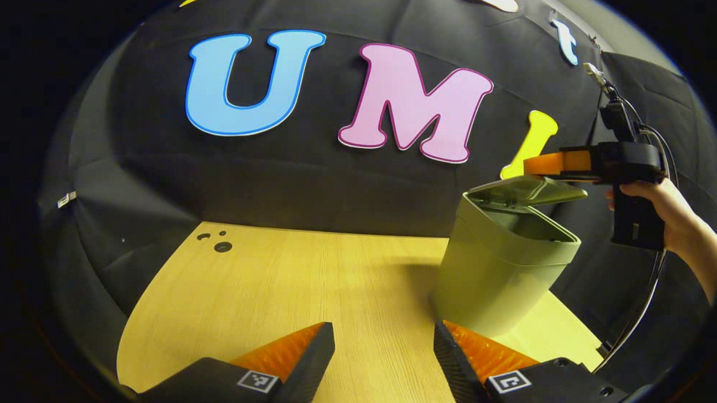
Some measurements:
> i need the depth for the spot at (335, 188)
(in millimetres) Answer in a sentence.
In this image, the depth of the spot at (335, 188) is roughly 635 millimetres.
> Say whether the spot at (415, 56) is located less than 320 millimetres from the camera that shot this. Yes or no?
no
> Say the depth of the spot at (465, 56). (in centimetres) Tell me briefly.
The spot at (465, 56) sits 45.9 centimetres from the camera.
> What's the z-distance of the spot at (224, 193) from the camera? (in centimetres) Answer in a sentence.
Seen from the camera, the spot at (224, 193) lies at a depth of 61.6 centimetres.
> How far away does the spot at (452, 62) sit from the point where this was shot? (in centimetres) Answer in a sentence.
From the lens, the spot at (452, 62) is about 46.9 centimetres away.
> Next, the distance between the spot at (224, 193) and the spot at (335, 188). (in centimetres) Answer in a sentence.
The actual distance between the spot at (224, 193) and the spot at (335, 188) is close to 33.9 centimetres.
